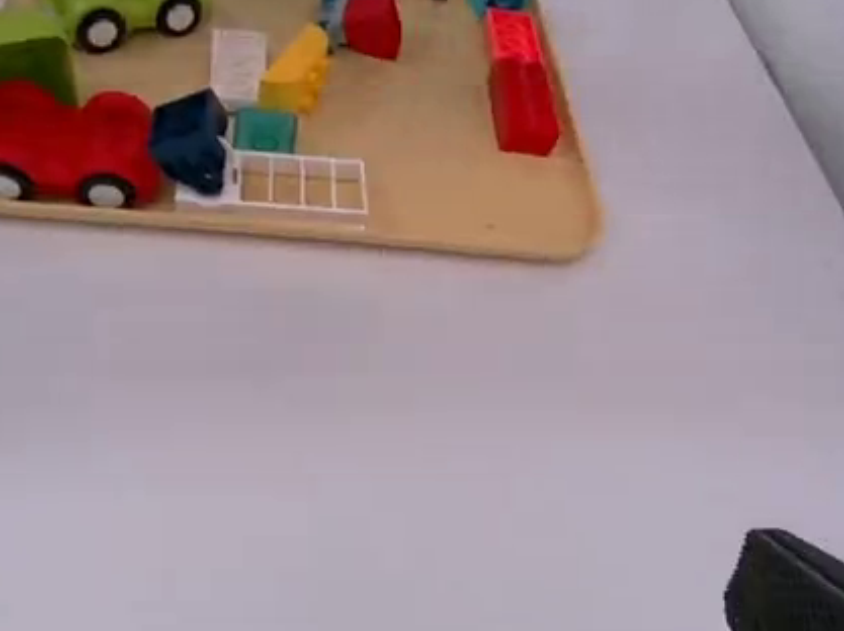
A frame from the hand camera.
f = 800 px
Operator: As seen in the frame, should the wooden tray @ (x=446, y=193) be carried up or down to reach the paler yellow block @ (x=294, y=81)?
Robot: up
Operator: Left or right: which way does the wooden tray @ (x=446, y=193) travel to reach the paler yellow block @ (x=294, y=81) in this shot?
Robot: left
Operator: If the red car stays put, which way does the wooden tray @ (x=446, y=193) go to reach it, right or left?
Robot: left
